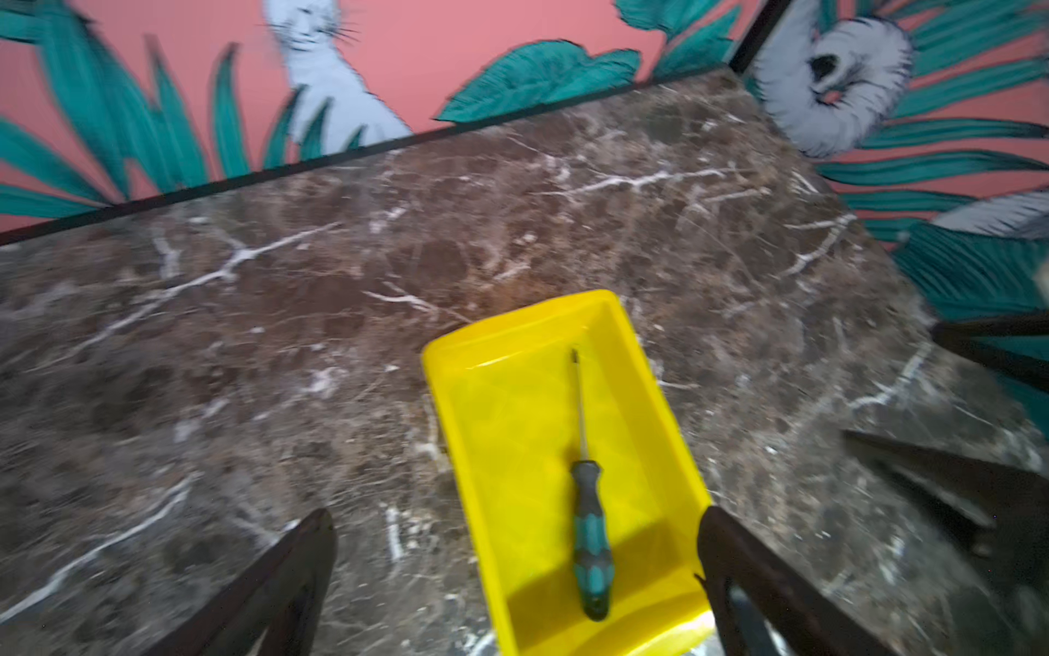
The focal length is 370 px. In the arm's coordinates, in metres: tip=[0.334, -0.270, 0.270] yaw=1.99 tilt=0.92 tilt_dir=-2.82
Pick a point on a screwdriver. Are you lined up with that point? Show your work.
Screwdriver: at (595, 570)
Where the gripper would land if it went straight down: (484, 516)
Gap right in the image: about 0.089 m
Gap up in the image: about -0.036 m
Image right, in the arm's axes = (cos(yaw), sin(yaw)) = (cos(1.99), sin(1.99)) = (-0.407, 0.913)
Image up, in the arm's axes = (-sin(yaw), cos(yaw)) = (-0.913, -0.407)
Move = gap right * image right + gap up * image up = 0.089 * (-0.407, 0.913) + (-0.036) * (-0.913, -0.407) = (-0.003, 0.096) m
Goal = tip + move = (0.334, -0.270) + (-0.003, 0.096) = (0.331, -0.174) m
Distance to move = sqrt((-0.003)^2 + 0.096^2) = 0.096 m
Lined up (within 0.02 m)? 0.096 >= 0.02, so no
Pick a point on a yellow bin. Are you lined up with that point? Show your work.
Yellow bin: at (500, 376)
Where the gripper would land if it went straight down: (484, 516)
Gap right in the image: about 0.013 m
Gap up in the image: about 0.113 m
Image right, in the arm's axes = (cos(yaw), sin(yaw)) = (cos(1.99), sin(1.99)) = (-0.407, 0.913)
Image up, in the arm's axes = (-sin(yaw), cos(yaw)) = (-0.913, -0.407)
Move = gap right * image right + gap up * image up = 0.013 * (-0.407, 0.913) + 0.113 * (-0.913, -0.407) = (-0.108, -0.034) m
Goal = tip + move = (0.334, -0.270) + (-0.108, -0.034) = (0.226, -0.304) m
Distance to move = sqrt((-0.108)^2 + (-0.034)^2) = 0.113 m
Lined up (within 0.02 m)? 0.113 >= 0.02, so no
